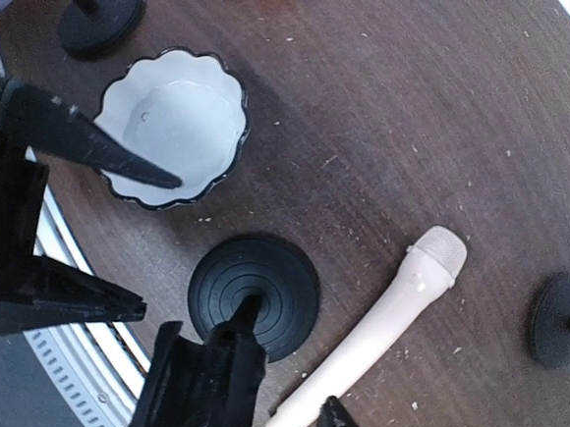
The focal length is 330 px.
Q1. Does the cream microphone have to shift right to be in line with the gripper, which stays put? True or false?
A1. false

Q2. Say left or right: where is the white scalloped bowl at column 176, row 108 relative to the gripper in the picture?
A2. left

Q3. Which vertical direction in the frame gets the cream microphone over to the white scalloped bowl at column 176, row 108?
A3. up

